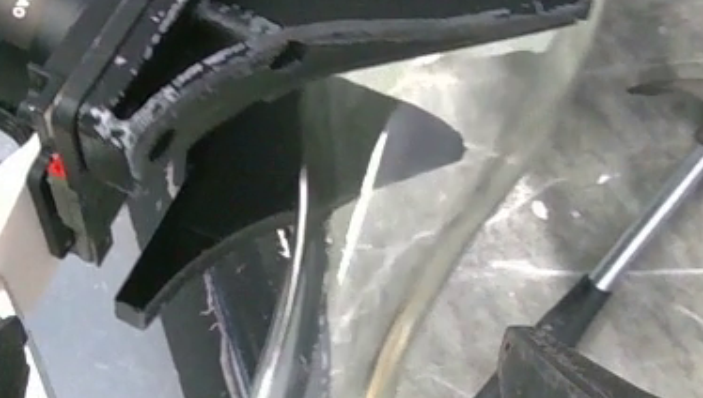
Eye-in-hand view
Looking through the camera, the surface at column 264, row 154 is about 254 mm away.
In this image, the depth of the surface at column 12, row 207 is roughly 173 mm.
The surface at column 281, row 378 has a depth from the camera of 185 mm.
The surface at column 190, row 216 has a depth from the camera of 245 mm.
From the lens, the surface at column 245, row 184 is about 250 mm away.
